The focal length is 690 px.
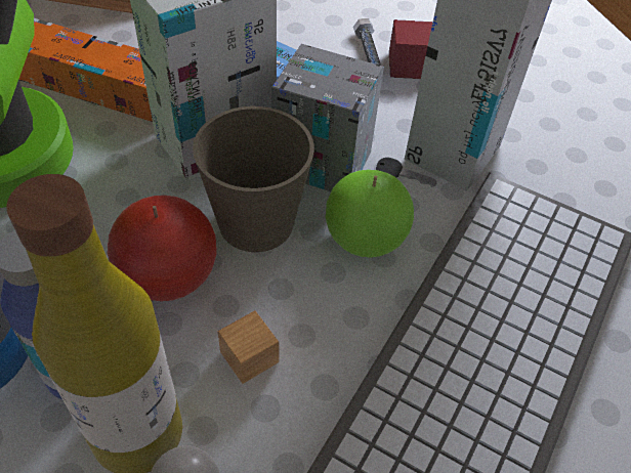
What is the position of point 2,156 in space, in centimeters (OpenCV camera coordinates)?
(-25.2, -6.5, 55.8)

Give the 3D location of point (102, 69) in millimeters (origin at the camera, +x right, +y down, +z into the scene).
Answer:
(-191, -150, 623)

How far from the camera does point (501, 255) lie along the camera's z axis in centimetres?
54.6

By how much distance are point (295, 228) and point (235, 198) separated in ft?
0.311

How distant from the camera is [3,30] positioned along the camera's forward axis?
485mm

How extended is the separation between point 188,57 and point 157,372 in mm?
247

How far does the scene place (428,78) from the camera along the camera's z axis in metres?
0.549

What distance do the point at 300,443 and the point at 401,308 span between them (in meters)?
0.131

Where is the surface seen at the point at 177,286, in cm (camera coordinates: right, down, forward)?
(-9.6, 3.5, 48.4)

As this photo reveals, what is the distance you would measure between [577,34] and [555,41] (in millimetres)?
31

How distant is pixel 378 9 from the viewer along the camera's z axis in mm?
769

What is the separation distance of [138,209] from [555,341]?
0.311 m

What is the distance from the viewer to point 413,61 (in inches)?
26.81

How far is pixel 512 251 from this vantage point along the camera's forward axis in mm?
545

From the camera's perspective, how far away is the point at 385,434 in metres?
0.447

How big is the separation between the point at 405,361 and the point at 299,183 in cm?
14.6

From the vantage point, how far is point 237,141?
54.6cm

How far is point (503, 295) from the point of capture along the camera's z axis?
0.519m
